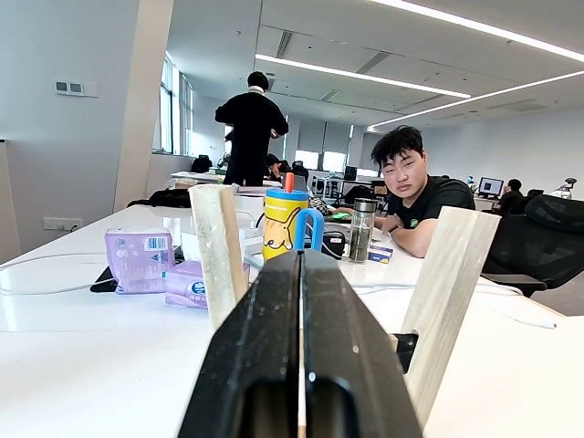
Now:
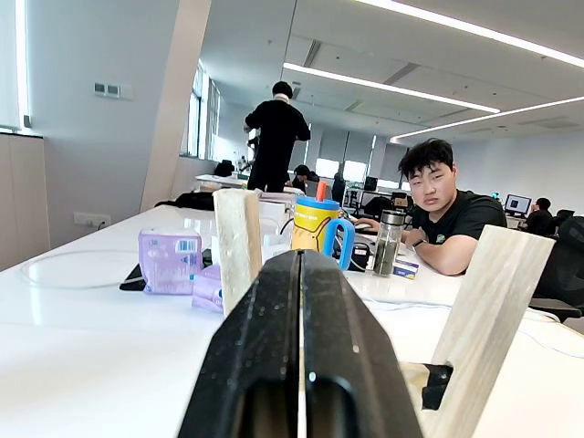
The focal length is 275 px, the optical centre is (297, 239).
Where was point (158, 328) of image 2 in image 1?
[131, 326]
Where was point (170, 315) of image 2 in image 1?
[143, 313]
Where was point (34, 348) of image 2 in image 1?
[4, 353]
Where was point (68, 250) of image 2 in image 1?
[36, 255]
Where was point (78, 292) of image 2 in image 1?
[48, 296]
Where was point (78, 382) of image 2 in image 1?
[50, 383]
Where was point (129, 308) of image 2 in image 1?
[101, 309]
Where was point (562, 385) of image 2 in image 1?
[522, 352]
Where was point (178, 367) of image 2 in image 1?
[152, 361]
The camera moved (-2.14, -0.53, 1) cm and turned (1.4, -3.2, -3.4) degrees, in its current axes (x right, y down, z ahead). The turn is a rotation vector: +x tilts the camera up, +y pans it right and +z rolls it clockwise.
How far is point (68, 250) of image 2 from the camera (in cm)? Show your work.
Same point in image 1: (36, 255)
Lens distortion: small
Without the rotation = (36, 255) rotated by (-1.4, 3.2, 3.4) degrees = (63, 246)
Parallax in x = 63 − 68 = -5 px, too small to triangulate
Depth by eye ≈ 53.4 cm
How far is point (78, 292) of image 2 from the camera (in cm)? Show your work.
Same point in image 1: (48, 296)
Lens distortion: small
Without the rotation = (48, 296) rotated by (-1.4, 3.2, 3.4) degrees = (71, 286)
Parallax in x = 71 − 78 = -7 px, too small to triangulate
Depth by eye ≈ 40.3 cm
